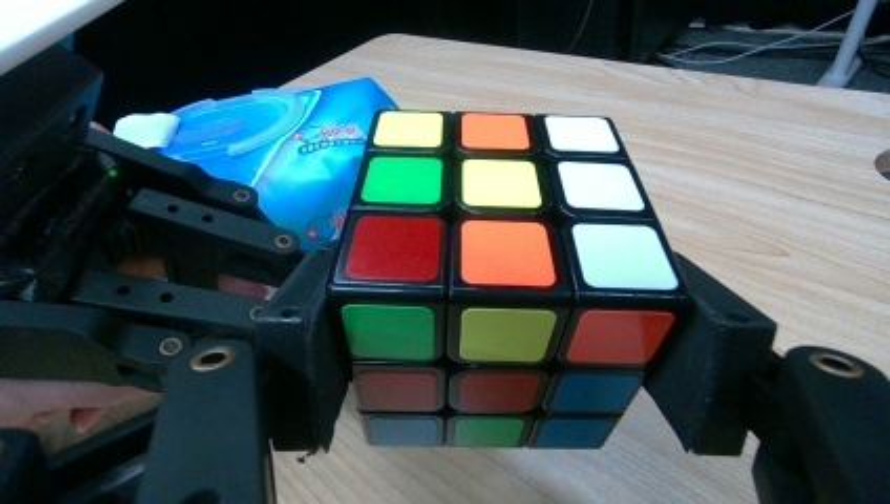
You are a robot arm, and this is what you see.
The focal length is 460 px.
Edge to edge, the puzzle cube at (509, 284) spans 5.7 cm.
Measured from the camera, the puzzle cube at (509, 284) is 7.3 cm away.
